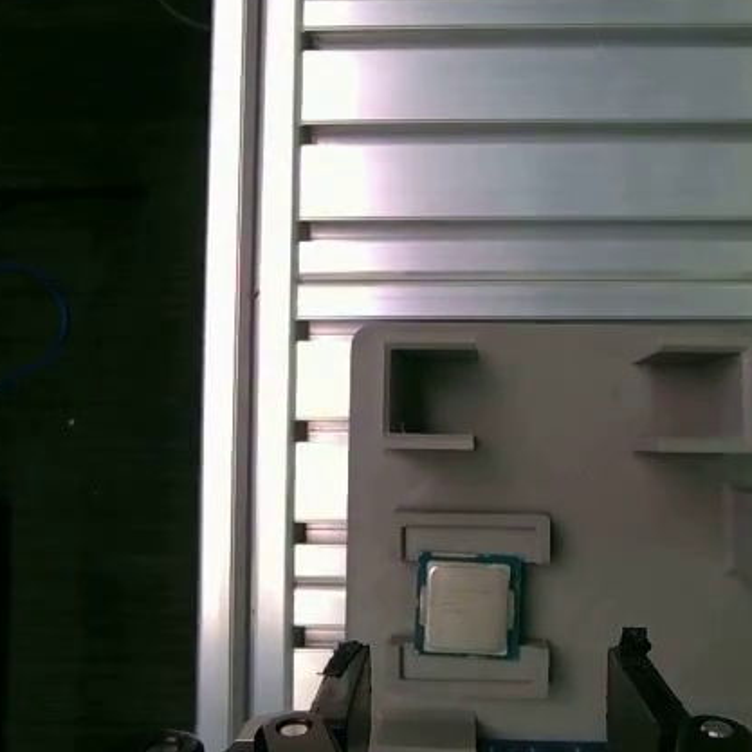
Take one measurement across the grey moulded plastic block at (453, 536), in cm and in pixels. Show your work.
True span ≈ 5.4 cm
Opposite edges: (400, 536), (548, 538)
Span in pixels = √((548 − 400)² + (538 − 536)²) = 148 px
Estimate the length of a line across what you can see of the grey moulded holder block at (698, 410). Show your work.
True span ≈ 3.8 cm
Opposite edges: (698, 338), (698, 453)
Span in pixels = 453 − 338 = 115 px
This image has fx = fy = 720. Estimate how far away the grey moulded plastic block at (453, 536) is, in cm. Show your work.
Depth = focal length × true span ÷ span in pixels = 720 × 5.4 ÷ 148 = 26.3 cm
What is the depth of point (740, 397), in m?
0.237
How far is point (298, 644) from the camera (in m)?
0.280
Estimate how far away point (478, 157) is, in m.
0.287
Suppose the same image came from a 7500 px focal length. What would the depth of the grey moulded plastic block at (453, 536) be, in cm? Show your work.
Depth = focal length × true span ÷ span in pixels = 7500 × 5.4 ÷ 148 = 273.6 cm
